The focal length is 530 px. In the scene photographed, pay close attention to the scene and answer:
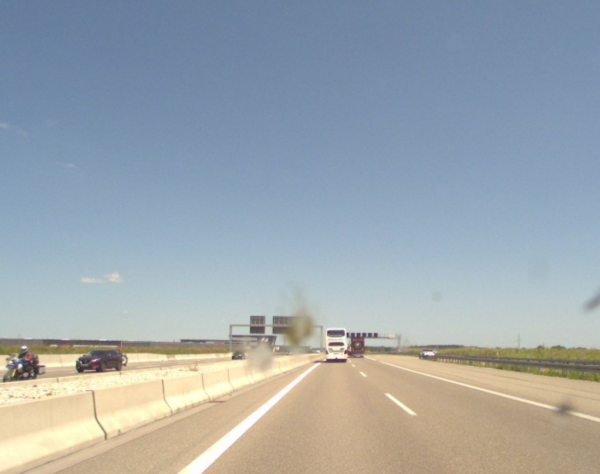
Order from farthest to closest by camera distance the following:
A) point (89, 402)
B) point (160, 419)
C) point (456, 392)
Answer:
1. point (456, 392)
2. point (160, 419)
3. point (89, 402)

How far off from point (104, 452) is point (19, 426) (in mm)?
1304

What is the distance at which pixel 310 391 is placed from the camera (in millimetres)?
18556

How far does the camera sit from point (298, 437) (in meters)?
8.74

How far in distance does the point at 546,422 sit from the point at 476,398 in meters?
5.50

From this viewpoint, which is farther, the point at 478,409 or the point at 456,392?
the point at 456,392

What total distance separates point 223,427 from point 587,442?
6.47 meters

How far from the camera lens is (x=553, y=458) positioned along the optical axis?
6.59 meters

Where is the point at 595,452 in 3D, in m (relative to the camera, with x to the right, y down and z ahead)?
(4.21, 2.97, 6.89)

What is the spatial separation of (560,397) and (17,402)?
14.0 metres

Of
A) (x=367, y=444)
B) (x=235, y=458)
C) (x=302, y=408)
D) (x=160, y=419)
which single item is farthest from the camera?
(x=302, y=408)

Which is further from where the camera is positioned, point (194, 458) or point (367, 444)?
point (367, 444)

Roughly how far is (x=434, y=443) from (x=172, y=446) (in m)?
4.16

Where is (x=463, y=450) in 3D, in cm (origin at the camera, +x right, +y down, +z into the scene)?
(242, 307, 729)

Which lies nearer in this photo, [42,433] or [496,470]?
[496,470]

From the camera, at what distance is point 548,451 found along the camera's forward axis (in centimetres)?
705

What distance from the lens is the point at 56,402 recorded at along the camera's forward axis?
7838 mm

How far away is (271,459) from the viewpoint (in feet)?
23.0

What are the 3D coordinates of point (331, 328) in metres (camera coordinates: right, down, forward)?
(3.69, 10.44, 60.07)

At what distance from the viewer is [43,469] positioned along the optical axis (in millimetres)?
6620

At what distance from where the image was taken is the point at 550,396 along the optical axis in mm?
15409

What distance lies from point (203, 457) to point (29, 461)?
7.35 ft

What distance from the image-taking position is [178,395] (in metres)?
13.3
